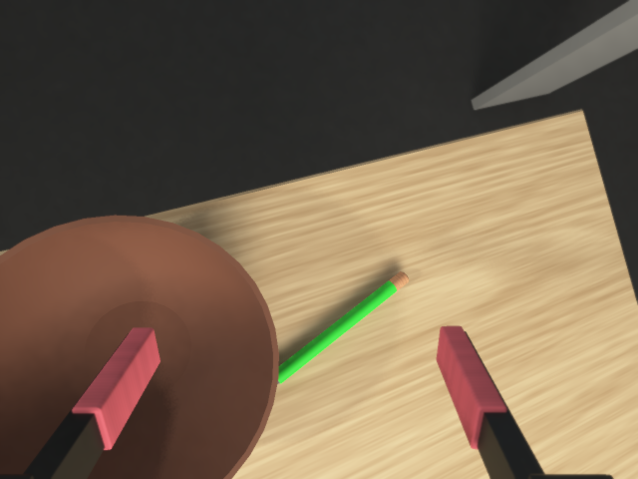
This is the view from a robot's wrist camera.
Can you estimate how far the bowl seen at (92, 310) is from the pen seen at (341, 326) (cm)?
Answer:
Best guess: 15.0 centimeters.
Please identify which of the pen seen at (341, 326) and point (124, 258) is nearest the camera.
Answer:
I'd say point (124, 258).
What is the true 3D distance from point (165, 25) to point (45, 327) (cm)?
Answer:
I'd say 118.7 centimeters.
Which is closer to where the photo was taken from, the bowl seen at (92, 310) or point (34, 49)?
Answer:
The bowl seen at (92, 310), I think.
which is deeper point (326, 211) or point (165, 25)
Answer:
Probably point (165, 25).
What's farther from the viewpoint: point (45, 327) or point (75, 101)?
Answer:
Point (75, 101) is further away.
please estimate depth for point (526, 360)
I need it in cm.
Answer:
About 31.3 centimeters.
